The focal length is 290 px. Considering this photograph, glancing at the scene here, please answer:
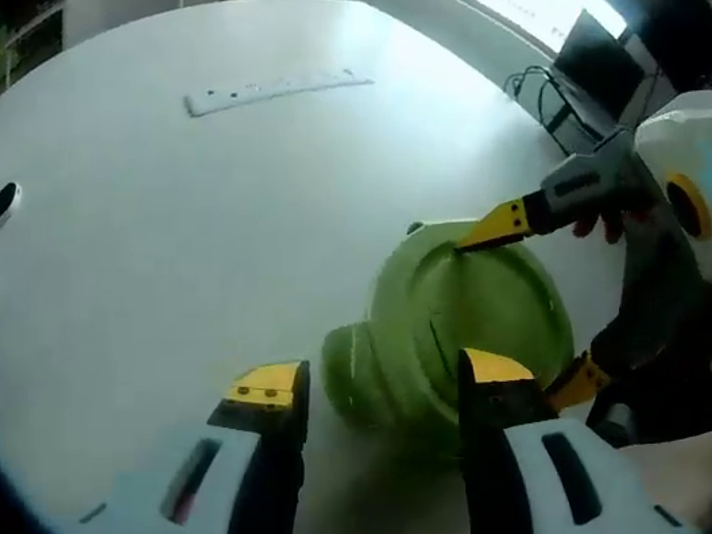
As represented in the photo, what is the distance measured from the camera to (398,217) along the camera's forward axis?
276 millimetres

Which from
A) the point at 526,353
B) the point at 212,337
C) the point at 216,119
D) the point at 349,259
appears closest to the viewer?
the point at 526,353

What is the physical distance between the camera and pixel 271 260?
22.2 cm

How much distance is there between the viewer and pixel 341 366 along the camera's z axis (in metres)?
0.133

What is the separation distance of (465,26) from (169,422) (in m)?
1.545

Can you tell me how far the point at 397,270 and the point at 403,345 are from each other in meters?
0.042

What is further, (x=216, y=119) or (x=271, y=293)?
(x=216, y=119)

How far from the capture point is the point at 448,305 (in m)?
0.162

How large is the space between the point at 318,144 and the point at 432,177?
13.8cm

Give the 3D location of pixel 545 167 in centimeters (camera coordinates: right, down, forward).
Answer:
(36.9, -18.8, 44.3)

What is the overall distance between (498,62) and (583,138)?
510 mm

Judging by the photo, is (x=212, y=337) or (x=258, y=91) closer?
(x=212, y=337)

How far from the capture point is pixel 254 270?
0.214 m

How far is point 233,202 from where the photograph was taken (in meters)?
0.234

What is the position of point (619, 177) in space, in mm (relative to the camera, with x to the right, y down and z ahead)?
(132, -42, 92)

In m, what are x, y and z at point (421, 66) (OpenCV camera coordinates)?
(0.135, -0.431, 0.495)

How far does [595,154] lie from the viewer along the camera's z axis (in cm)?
10.1

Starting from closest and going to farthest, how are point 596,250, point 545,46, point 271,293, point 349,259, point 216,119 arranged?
1. point 271,293
2. point 349,259
3. point 216,119
4. point 596,250
5. point 545,46

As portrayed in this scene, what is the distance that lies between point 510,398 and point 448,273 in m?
0.104

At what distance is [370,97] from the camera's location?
368 mm

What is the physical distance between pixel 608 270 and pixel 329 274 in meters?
0.491

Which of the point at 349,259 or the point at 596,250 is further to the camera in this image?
the point at 596,250

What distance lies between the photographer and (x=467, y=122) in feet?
1.382
